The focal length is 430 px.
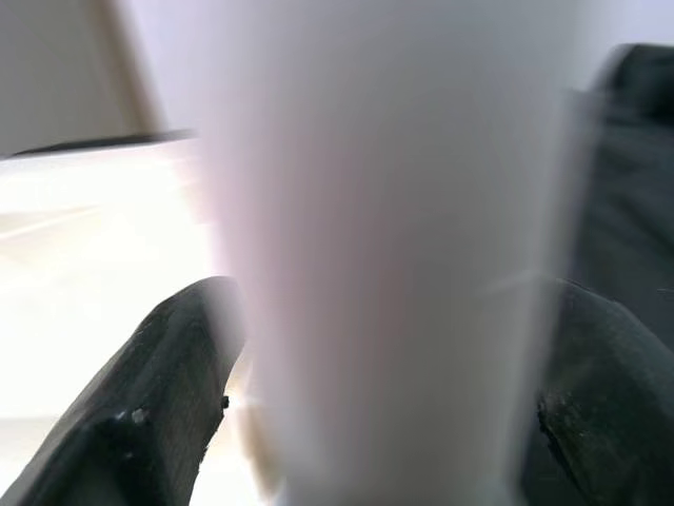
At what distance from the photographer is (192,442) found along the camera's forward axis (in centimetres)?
7.2

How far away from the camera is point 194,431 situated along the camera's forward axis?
0.073m

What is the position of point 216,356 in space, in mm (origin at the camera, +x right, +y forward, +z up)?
(-24, 83, -21)

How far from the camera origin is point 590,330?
0.235ft

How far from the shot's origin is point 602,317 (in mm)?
71

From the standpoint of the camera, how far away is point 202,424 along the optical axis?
7.6 centimetres

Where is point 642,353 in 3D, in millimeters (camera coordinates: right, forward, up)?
(47, 65, -16)

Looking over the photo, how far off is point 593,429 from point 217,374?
6.7cm

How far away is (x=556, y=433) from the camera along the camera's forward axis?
0.078 m

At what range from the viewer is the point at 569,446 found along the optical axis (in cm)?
7.4

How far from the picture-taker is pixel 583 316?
7.3cm

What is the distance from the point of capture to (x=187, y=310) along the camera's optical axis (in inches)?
2.97

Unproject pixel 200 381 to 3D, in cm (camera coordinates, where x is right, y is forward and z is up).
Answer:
(-2.4, 7.6, -2.4)
